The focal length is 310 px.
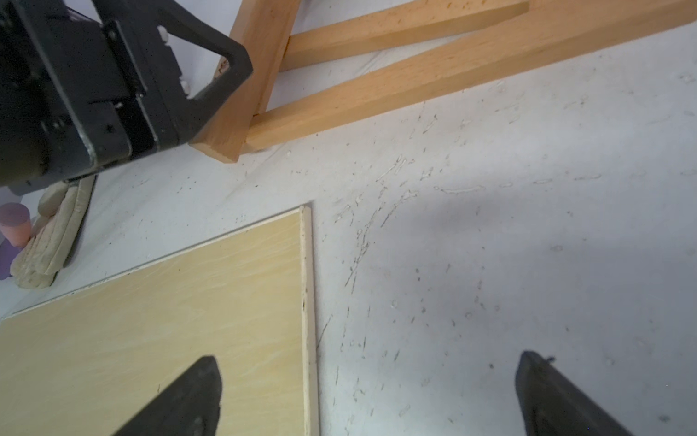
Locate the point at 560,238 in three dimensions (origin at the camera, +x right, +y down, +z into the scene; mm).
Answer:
(88, 8, 125)

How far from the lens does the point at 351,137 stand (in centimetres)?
19.8

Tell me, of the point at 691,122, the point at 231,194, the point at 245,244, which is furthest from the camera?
the point at 231,194

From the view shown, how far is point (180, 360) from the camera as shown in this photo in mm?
224

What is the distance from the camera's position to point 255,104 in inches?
8.59

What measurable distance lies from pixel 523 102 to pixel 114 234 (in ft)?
1.237

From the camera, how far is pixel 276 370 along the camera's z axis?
177 millimetres

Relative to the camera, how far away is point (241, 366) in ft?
0.632

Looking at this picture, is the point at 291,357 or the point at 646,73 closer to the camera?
the point at 646,73

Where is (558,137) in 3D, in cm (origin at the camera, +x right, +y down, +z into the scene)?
(9.6, -3.4, 13.4)

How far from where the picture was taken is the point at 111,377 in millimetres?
260

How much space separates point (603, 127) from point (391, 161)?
3.92 inches

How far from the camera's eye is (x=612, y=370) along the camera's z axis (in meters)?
0.108

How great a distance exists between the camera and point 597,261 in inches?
4.61

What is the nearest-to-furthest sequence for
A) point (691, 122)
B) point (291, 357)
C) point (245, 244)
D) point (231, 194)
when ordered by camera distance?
point (691, 122)
point (291, 357)
point (245, 244)
point (231, 194)

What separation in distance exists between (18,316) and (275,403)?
15.83 inches

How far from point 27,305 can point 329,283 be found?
0.426m

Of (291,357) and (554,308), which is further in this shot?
(291,357)

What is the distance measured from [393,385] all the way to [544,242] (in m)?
0.089

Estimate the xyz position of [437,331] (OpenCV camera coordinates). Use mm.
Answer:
(41, 47, 143)

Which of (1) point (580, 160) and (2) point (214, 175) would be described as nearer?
(1) point (580, 160)

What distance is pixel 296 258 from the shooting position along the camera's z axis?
0.622 ft

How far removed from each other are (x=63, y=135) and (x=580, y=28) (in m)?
0.204
